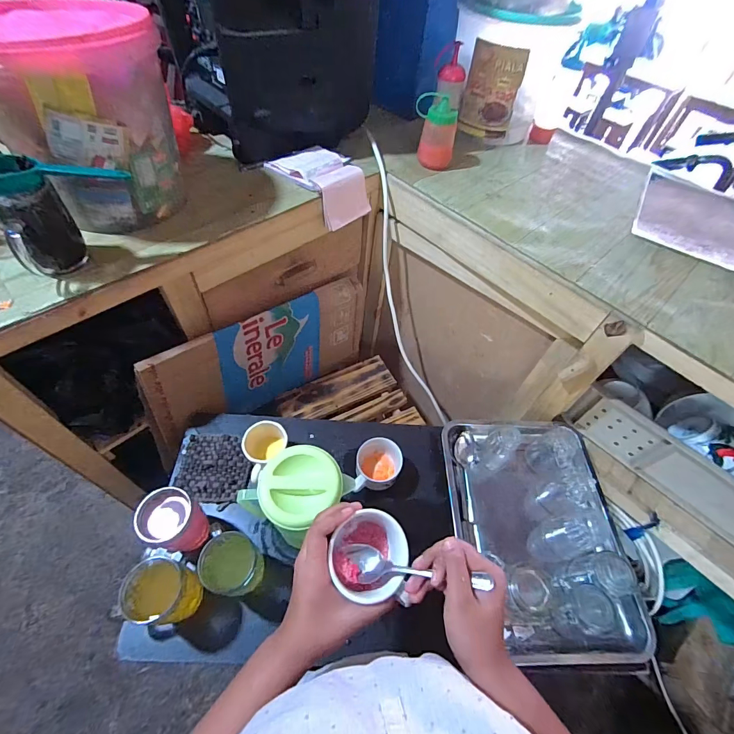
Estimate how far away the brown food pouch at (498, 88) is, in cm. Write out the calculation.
Opposite edges: (503, 44), (481, 138)
True size ≈ 21.1 cm
Size in pixels = √((503 − 481)² + (138 − 44)²) = 97 px
Focal length ≈ 370 px
Depth = focal length × true size ÷ size in pixels = 370 × 21.1 ÷ 97 = 80.5 cm
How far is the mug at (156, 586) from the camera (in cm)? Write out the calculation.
Opposite edges: (118, 591), (204, 590)
True size ≈ 12.0 cm
Size in pixels = √((204 − 118)² + (591 − 590)²) = 86 px
Depth = focal length × true size ÷ size in pixels = 370 × 12.0 ÷ 86 = 51.6 cm
